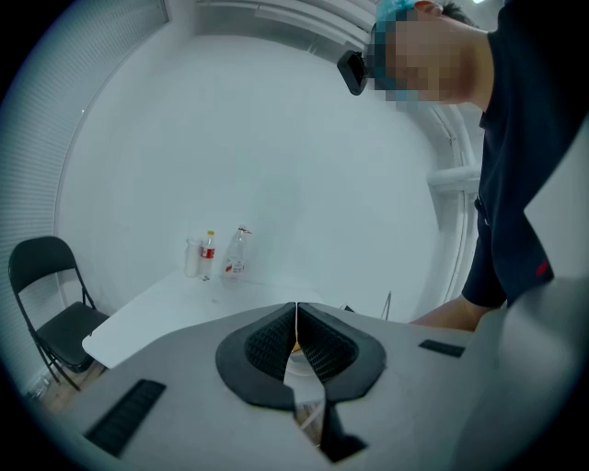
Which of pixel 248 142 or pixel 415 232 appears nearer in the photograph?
pixel 248 142

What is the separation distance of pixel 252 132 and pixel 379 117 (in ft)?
3.733

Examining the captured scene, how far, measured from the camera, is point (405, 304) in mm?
1234

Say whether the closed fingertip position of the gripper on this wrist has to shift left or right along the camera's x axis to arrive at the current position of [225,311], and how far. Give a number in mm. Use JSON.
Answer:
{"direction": "left", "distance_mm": 266}

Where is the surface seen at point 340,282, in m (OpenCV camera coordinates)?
(0.312, 0.332, 0.904)

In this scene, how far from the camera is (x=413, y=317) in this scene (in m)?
1.366

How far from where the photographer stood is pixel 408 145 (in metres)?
1.045

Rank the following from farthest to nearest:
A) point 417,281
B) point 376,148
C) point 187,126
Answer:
point 417,281 → point 376,148 → point 187,126

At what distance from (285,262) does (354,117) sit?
1.179 m

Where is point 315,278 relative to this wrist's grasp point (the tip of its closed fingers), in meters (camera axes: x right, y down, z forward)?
(0.113, 0.217, 0.725)

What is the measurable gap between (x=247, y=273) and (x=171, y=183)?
2.033 feet

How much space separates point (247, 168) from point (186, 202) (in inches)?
13.91

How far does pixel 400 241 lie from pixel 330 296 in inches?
31.57

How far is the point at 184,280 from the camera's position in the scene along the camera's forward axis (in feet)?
1.736

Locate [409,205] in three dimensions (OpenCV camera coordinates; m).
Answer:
(1.055, -0.272, 1.069)

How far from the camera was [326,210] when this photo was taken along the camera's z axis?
80.9 cm

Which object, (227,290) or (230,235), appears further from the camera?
(230,235)

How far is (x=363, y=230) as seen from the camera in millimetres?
910

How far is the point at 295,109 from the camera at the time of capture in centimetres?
70.0

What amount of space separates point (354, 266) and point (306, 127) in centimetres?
97.1

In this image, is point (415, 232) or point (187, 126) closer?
point (187, 126)

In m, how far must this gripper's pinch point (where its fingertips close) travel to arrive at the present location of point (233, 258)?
0.590

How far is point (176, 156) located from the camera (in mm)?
534

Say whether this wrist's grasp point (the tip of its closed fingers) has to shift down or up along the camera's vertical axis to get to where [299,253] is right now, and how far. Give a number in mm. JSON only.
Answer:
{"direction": "down", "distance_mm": 53}

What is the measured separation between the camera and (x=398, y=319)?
122.8cm

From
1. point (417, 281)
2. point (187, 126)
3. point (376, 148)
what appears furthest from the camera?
point (417, 281)

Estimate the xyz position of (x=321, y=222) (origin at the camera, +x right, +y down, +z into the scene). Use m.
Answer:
(0.153, -0.075, 0.807)
